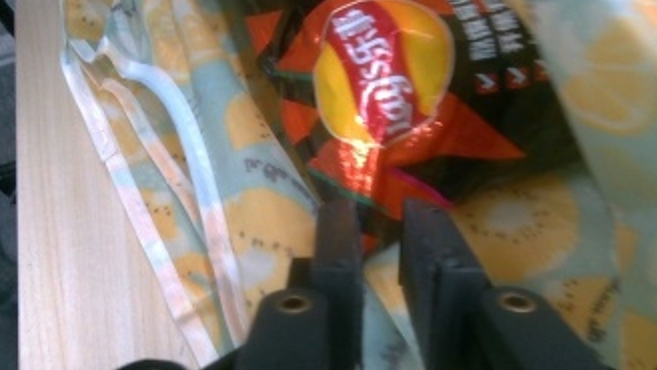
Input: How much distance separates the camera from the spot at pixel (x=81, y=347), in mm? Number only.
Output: 154
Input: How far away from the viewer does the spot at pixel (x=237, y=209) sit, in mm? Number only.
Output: 129
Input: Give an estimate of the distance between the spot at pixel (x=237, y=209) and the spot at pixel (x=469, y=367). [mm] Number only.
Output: 80
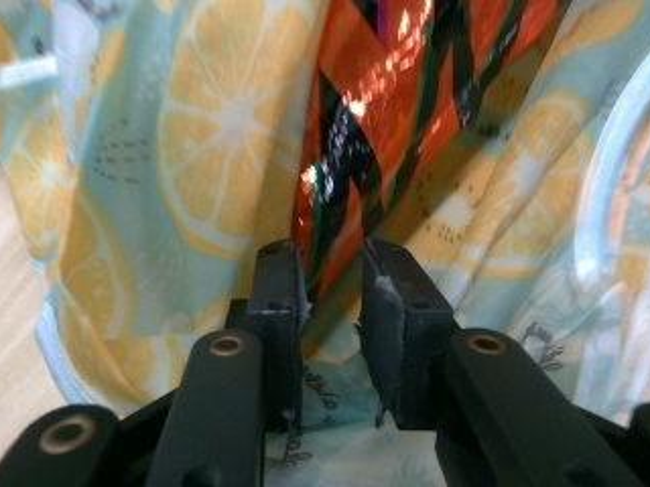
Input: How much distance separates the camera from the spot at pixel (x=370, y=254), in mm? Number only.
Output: 99
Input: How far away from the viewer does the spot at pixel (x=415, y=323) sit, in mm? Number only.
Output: 76
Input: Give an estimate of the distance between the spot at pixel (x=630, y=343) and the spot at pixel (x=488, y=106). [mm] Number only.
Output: 91
